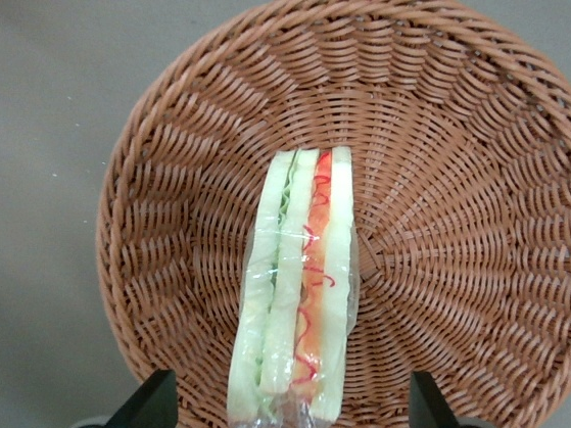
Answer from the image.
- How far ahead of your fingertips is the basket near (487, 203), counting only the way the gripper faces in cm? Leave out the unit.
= 9.9
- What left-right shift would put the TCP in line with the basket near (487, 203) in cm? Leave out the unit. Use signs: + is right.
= 11.5
